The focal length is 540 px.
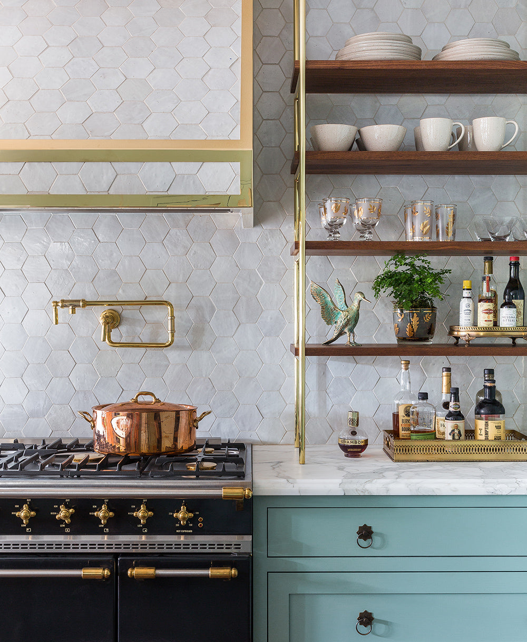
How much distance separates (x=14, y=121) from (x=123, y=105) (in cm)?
36

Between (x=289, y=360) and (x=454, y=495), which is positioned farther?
(x=289, y=360)

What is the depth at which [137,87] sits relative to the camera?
177cm

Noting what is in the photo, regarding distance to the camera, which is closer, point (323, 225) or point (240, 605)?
point (240, 605)

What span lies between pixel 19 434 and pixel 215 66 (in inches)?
62.1

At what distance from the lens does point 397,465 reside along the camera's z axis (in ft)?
6.01

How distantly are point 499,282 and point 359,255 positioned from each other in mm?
596

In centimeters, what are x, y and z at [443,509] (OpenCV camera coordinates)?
(55, 57, 164)

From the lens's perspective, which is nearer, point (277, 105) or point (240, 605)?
point (240, 605)

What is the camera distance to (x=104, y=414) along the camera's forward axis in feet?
5.62

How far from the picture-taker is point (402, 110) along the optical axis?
220cm

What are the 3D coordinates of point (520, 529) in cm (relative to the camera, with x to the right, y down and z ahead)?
(78, 63, 165)

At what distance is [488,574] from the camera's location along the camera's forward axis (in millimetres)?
1638

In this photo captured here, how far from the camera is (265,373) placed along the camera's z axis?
220cm

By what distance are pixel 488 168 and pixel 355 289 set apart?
2.24 feet

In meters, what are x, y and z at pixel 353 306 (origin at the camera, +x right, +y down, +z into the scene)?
(0.34, -0.05, 2.02)

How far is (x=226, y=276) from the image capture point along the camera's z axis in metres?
2.20

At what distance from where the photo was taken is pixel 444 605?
163 centimetres

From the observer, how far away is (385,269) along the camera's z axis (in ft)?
7.20

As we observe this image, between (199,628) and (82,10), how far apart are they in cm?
195

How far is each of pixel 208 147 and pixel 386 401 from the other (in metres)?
1.21
